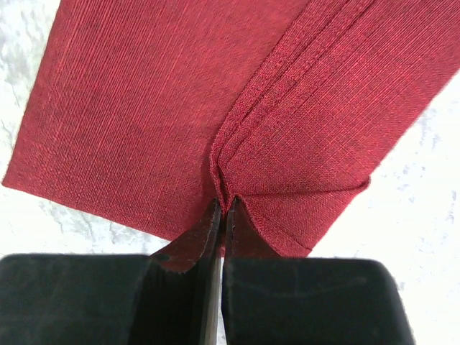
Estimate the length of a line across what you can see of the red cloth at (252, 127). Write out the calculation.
Real size ≈ 19.9 cm
Edges: (21, 127), (406, 127)
Apparent size = 406 - 21 = 385 px
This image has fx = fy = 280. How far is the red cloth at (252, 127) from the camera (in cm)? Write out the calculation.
Distance from the camera = focal length × real size / apparent size = 280 × 19.9 / 385 = 14.5 cm
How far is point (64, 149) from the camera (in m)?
0.135
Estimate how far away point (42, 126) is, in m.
0.131
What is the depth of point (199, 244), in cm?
8.7
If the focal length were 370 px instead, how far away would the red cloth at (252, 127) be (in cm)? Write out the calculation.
Distance from the camera = focal length × real size / apparent size = 370 × 19.9 / 385 = 19.1 cm
